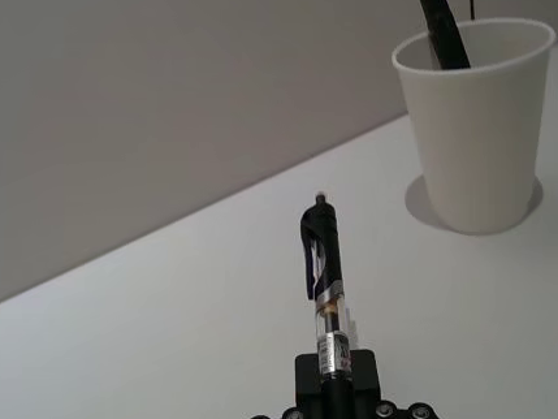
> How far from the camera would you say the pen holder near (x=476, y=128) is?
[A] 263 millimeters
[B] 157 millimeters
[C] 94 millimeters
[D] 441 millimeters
[A] 263 millimeters
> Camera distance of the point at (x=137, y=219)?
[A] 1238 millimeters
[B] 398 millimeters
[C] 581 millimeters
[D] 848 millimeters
[B] 398 millimeters
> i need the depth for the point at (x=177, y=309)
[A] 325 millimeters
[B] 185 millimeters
[A] 325 millimeters
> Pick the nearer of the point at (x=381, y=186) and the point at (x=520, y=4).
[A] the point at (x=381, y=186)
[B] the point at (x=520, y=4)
[A] the point at (x=381, y=186)
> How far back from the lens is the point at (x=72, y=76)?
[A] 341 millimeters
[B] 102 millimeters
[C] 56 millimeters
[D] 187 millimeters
[A] 341 millimeters
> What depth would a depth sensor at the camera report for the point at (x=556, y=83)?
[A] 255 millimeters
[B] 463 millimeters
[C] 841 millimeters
[B] 463 millimeters
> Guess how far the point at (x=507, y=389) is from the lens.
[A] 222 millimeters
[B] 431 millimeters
[A] 222 millimeters
